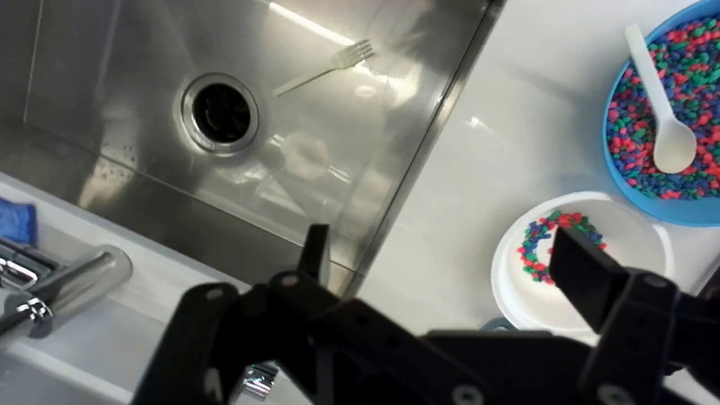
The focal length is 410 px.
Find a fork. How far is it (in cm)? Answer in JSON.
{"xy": [358, 51], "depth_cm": 54.4}
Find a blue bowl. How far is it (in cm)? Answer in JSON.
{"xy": [696, 212], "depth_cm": 34.8}
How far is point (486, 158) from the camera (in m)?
0.406
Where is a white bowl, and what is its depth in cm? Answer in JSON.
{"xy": [536, 307], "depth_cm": 42.6}
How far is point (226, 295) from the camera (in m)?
0.107
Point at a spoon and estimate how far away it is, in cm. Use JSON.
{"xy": [676, 142], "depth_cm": 34.7}
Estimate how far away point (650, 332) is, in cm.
8.8
